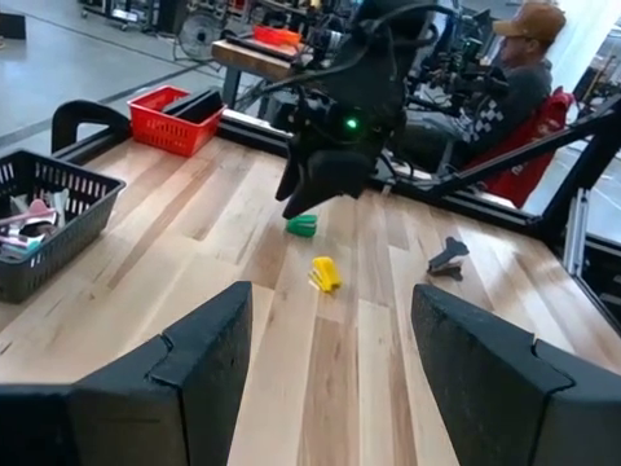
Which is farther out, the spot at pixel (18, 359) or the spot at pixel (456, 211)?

The spot at pixel (456, 211).

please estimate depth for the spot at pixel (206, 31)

4.738m.

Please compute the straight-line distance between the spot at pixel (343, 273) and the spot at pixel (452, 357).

0.404m.

